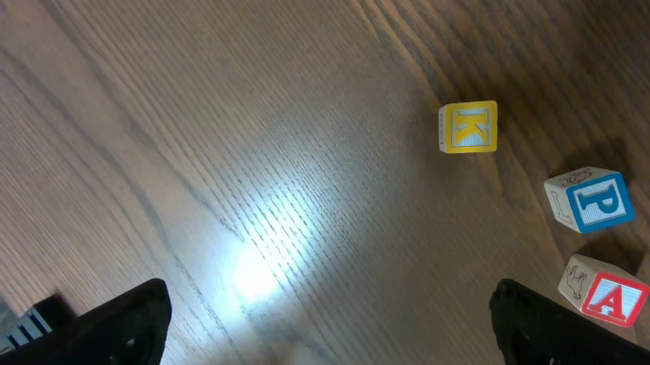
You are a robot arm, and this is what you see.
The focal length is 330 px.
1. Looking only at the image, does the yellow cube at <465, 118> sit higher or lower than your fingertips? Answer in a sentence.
In the image, the yellow cube at <465, 118> appears higher than the fingertips.
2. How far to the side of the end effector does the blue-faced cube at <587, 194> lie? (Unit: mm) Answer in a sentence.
With respect to the gripper tips, the lateral displacement of the blue-faced cube at <587, 194> is 153 millimetres to the right.
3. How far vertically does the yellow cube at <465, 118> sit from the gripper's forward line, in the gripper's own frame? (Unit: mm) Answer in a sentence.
The up/down move of the end effector in its own frame that lines it up with the yellow cube at <465, 118> is 20 millimetres up.
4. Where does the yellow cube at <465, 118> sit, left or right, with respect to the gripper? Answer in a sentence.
To grasp the yellow cube at <465, 118>, the jaws have to slide right.
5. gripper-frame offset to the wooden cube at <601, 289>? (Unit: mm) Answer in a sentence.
It's 166 millimetres to the right, 72 millimetres down and 79 millimetres forward in the gripper's frame.
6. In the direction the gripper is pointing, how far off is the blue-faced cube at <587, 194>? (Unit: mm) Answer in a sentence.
Along where the gripper points, the separation between its tips and the blue-faced cube at <587, 194> is 99 millimetres.
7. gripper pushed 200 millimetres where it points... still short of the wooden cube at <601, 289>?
No.
